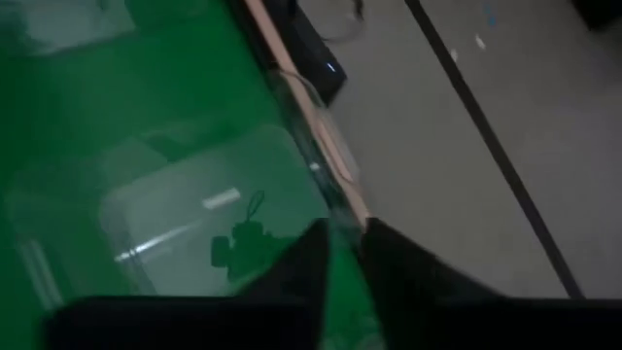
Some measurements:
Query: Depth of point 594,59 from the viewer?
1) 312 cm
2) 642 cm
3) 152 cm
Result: 3
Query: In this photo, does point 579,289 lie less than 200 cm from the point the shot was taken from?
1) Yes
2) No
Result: 1
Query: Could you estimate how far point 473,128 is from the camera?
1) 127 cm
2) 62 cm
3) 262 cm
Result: 1
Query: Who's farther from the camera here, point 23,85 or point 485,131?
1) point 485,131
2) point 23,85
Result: 1
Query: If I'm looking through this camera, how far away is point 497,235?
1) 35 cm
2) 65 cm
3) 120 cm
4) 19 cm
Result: 3
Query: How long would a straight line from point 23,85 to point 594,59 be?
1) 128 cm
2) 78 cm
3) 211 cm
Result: 3
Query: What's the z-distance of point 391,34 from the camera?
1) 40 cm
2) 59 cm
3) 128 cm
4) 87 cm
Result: 3
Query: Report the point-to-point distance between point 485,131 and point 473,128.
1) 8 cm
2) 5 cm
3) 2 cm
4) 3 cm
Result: 1
